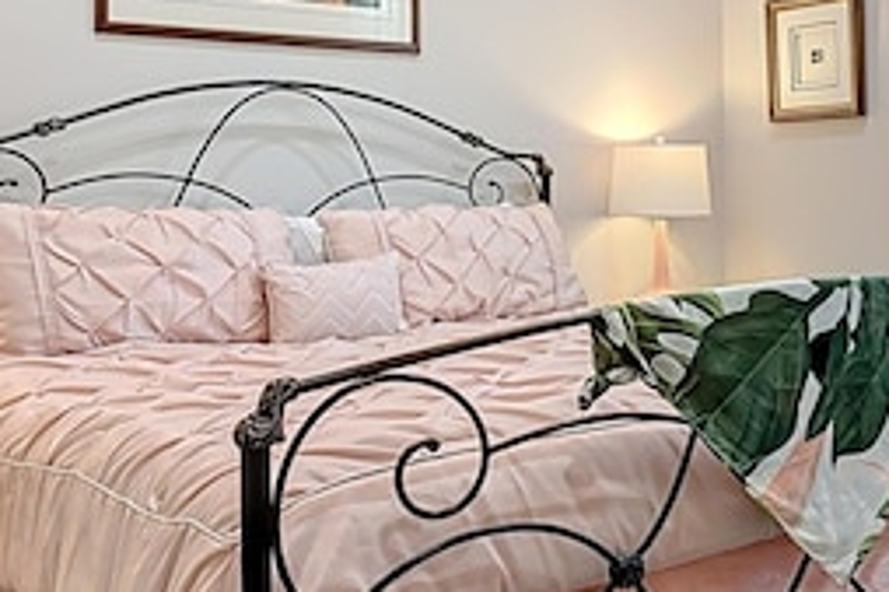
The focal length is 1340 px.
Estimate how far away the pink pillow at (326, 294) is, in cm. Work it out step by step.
Edges: (266, 307), (402, 291)
Physical span ~ 36.2 cm
Span in pixels = sqrt((402 - 266)**2 + (307 - 291)**2) = 137 px
Depth = focal length * physical span / span in pixels = 1340 * 36.2 / 137 = 354.1 cm
